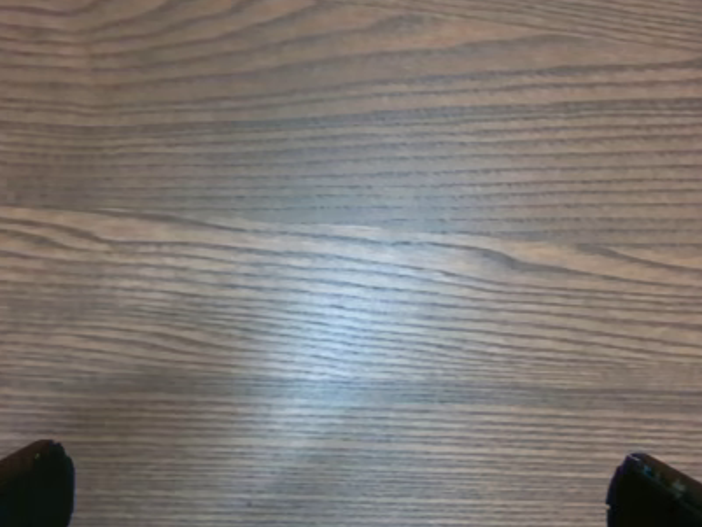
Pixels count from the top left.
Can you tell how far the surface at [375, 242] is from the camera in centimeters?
27.6 cm
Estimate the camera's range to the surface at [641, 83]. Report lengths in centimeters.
32.1 cm
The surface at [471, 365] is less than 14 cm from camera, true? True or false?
false
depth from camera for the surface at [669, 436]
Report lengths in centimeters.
28.5 cm
